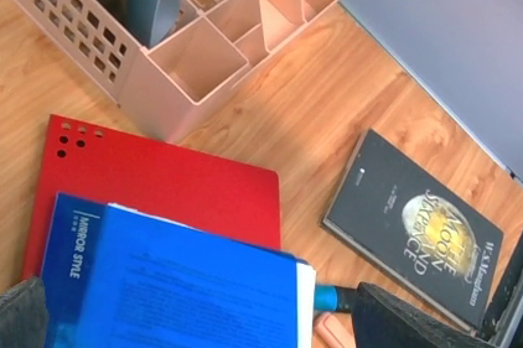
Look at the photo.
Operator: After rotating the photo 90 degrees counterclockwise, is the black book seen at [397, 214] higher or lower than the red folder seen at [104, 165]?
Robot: Higher.
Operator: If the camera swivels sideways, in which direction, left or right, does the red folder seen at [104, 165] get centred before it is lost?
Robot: Left.
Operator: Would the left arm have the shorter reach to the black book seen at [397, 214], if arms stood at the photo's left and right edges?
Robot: No.
